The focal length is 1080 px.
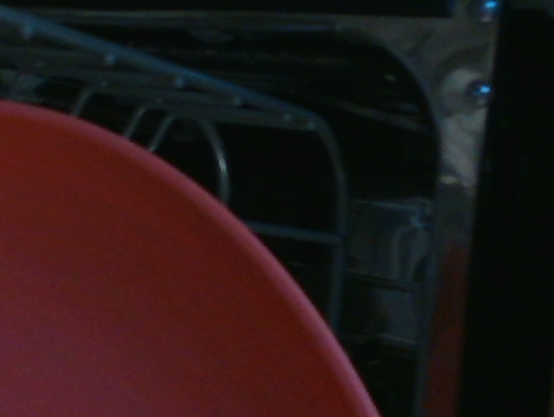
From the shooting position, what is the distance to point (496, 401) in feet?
1.137

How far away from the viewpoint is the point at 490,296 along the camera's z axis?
1.133ft

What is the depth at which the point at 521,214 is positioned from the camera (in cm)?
34.9

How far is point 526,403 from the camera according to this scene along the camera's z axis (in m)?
0.348

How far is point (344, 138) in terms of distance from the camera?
391 mm

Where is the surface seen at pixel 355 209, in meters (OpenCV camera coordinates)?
(0.028, 0.000, 0.392)

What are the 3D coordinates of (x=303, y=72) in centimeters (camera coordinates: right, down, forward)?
(1.0, -4.9, 39.0)

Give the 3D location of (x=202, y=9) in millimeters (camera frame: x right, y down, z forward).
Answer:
(-27, -72, 386)

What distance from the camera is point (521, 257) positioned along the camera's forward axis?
0.350 meters

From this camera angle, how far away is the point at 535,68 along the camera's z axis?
0.347 m

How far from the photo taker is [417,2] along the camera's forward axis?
348 mm

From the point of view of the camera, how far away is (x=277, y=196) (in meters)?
0.408
